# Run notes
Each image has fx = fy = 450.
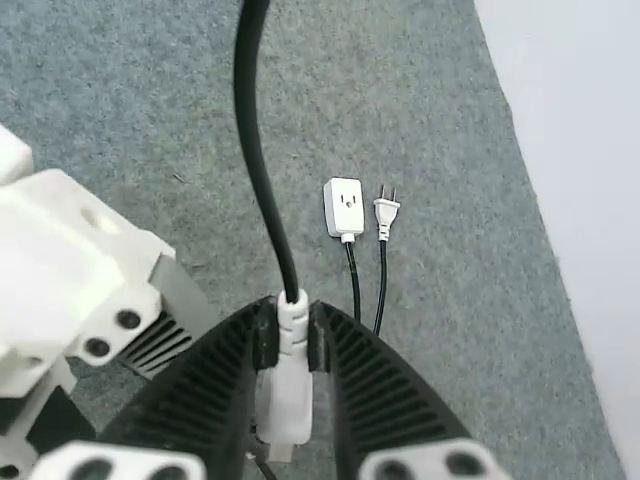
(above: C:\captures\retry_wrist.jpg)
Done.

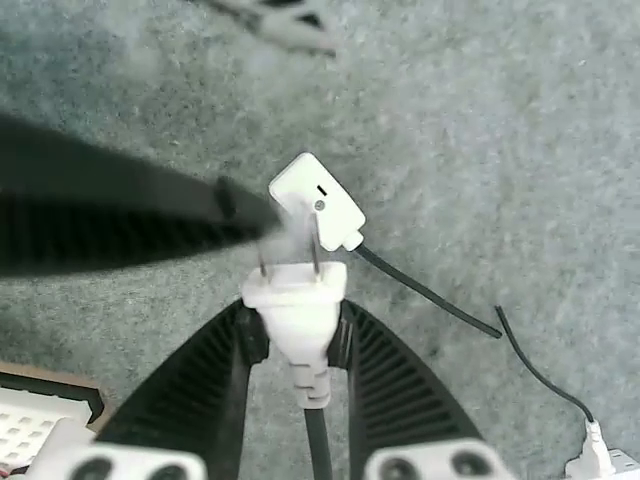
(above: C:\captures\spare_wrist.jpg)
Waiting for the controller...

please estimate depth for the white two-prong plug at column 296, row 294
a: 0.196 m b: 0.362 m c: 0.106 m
c
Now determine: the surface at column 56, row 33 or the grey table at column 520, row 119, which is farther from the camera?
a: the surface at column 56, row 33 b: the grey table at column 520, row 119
b
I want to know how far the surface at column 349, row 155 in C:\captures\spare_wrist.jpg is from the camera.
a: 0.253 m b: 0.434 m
a
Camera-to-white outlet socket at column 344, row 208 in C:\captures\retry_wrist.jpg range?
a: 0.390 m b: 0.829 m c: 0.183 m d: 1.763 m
a
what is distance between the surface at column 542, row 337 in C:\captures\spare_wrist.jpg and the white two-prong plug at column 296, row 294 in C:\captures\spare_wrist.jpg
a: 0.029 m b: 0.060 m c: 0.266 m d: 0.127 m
c
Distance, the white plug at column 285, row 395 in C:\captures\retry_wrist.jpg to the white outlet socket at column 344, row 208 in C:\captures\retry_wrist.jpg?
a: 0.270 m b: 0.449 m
a
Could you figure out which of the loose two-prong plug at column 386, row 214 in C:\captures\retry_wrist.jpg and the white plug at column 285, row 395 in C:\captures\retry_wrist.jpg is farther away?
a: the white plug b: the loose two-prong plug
b
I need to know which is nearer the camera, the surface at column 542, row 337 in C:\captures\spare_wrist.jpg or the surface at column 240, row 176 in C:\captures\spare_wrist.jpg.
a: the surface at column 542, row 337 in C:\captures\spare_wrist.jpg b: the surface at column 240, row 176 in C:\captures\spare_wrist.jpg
b
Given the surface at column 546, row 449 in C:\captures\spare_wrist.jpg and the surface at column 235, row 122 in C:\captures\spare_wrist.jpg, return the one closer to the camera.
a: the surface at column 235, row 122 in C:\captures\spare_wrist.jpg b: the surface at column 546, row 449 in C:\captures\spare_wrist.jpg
a
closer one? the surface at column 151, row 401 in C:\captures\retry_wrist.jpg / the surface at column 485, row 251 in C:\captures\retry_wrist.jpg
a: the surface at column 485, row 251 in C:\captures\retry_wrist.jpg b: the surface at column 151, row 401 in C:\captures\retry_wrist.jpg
b
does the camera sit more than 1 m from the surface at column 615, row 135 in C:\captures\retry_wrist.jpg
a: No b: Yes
a
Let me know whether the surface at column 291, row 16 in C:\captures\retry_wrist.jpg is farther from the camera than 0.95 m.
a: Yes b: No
b
